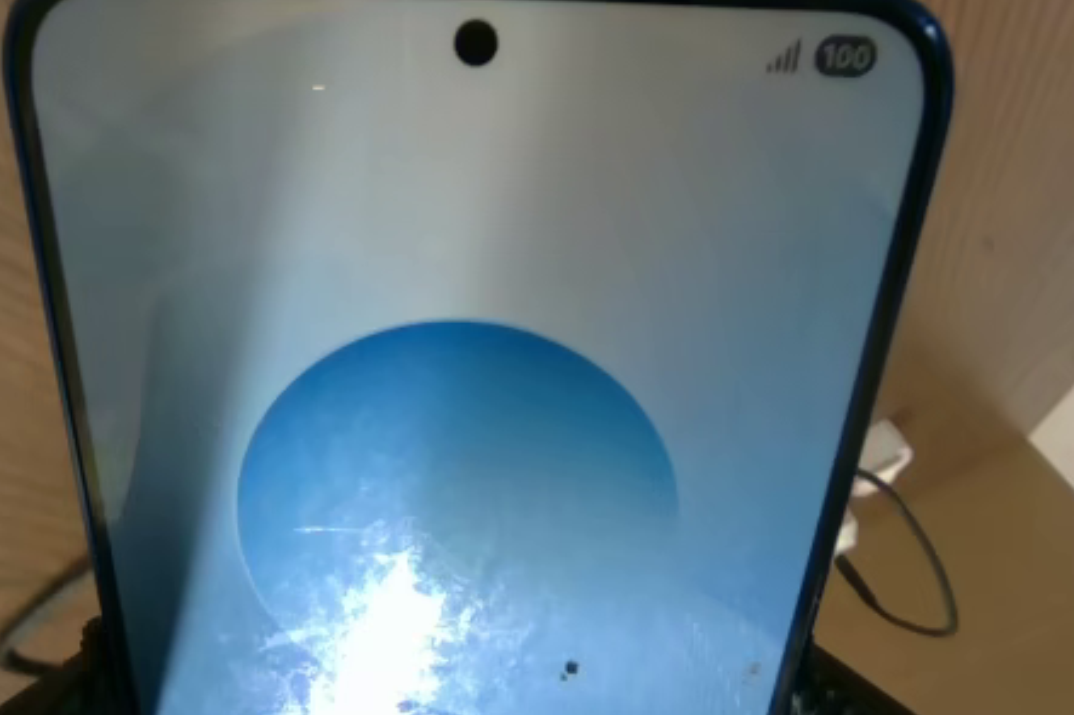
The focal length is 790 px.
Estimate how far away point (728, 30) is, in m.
0.062
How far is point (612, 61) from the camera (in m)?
0.063
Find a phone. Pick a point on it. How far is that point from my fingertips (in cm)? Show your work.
Where the fingertips would meet: pixel (449, 689), depth ≈ 9.5 cm
Phone: pixel (476, 226), depth ≈ 6.9 cm
Forward = object depth - fingertip depth = 6.9 - 9.5 = -2.6 cm
Right of the fingertips ≈ 0.3 cm
Down from the fingertips ≈ -5.0 cm
Straight-line distance = √(forward² + right² + down²) = √((-2.6)² + 0.3² + (-5.0)²) = 5.6 cm
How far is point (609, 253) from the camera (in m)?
0.069
